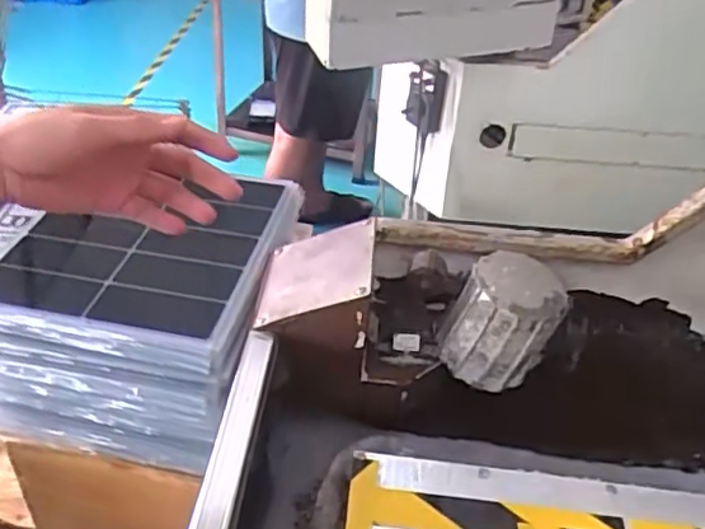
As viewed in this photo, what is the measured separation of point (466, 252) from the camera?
0.781 meters

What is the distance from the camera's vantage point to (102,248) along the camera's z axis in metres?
0.821

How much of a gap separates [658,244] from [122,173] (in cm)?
53.9

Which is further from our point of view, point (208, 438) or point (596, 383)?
point (596, 383)

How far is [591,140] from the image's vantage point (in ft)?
4.400

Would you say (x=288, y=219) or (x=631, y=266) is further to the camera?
(x=288, y=219)

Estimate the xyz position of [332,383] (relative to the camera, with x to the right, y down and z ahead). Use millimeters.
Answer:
(-22, 130, 777)

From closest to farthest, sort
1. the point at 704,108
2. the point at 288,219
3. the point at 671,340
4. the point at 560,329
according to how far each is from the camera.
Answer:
the point at 560,329, the point at 671,340, the point at 288,219, the point at 704,108

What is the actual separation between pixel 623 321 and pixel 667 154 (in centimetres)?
60.1

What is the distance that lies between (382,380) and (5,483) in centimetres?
60.4

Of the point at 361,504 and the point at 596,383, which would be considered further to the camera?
the point at 596,383

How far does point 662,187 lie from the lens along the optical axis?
136.1cm

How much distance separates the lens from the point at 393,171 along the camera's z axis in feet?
5.270

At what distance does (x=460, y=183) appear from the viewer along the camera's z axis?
1.471 meters

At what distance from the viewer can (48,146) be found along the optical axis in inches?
18.58

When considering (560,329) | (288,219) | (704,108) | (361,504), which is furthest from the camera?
(704,108)

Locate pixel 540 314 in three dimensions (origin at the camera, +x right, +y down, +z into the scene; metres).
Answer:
(0.180, 0.048, 0.697)

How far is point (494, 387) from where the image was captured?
0.758m

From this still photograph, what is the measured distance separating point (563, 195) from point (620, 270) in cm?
66.8

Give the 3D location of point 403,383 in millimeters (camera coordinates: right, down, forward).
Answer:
(54, 127, 766)

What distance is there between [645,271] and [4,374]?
704mm

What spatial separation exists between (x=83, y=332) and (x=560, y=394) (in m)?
0.585

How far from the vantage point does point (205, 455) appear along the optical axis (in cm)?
75.4
